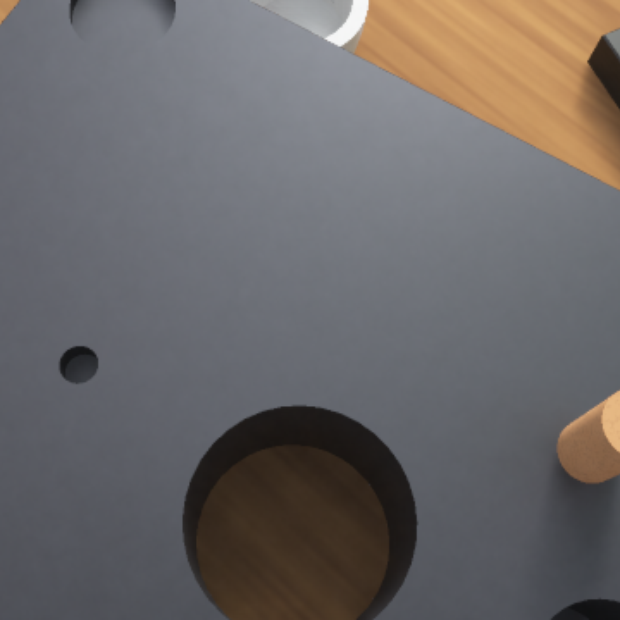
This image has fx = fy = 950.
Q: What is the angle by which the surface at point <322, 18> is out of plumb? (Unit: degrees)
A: Approx. 90 deg
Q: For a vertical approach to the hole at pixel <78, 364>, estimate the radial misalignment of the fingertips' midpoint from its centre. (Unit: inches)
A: Approx. 1.8 in
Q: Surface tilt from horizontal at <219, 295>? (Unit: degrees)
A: Approx. 0 deg
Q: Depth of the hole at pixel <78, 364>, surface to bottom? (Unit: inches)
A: Approx. 0.2 in
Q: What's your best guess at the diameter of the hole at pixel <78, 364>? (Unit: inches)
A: Approx. 0.3 in
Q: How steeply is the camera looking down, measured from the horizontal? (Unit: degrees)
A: Approx. 71 deg
